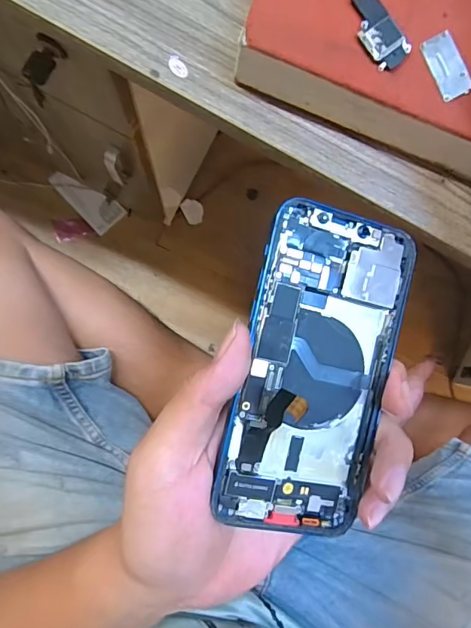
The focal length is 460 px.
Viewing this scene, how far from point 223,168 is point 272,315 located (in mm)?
847

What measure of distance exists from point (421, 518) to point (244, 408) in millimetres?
359

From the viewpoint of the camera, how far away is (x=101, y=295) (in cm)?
42.4

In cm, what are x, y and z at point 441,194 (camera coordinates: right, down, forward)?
(12.0, -6.9, 26.9)

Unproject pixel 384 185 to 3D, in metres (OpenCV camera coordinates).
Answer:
(0.086, -0.074, 0.267)

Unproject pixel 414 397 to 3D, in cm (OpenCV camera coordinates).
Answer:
(21.6, 10.1, 54.6)

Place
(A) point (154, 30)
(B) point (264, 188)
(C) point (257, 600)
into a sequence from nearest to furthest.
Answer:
(A) point (154, 30), (C) point (257, 600), (B) point (264, 188)

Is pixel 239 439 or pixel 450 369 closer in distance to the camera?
pixel 239 439

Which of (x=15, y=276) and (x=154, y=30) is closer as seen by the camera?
(x=154, y=30)

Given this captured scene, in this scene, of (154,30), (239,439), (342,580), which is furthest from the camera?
(342,580)

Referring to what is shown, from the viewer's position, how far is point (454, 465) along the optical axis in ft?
1.618

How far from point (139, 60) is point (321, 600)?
1.419ft

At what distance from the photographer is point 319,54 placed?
229 millimetres

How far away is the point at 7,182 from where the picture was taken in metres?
0.995

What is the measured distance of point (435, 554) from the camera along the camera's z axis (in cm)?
43.1

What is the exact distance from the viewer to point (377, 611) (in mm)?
409

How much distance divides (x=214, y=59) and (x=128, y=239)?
0.778 m

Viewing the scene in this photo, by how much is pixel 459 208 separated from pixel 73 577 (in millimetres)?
292

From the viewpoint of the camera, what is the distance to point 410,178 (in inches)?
10.56

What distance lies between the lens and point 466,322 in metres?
1.048

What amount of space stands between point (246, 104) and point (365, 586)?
41.9cm

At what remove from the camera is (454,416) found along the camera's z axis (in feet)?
2.054

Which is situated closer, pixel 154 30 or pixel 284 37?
pixel 284 37
